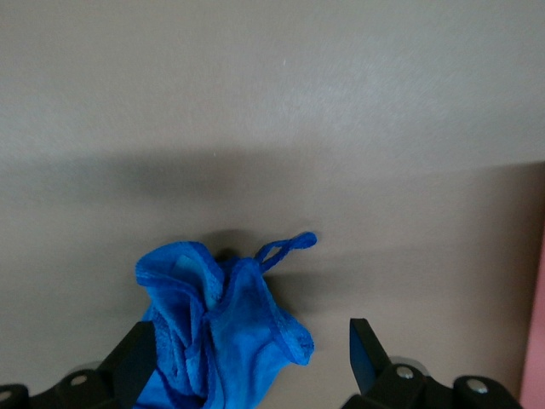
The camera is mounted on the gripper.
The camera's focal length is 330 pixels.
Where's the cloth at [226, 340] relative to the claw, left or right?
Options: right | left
left

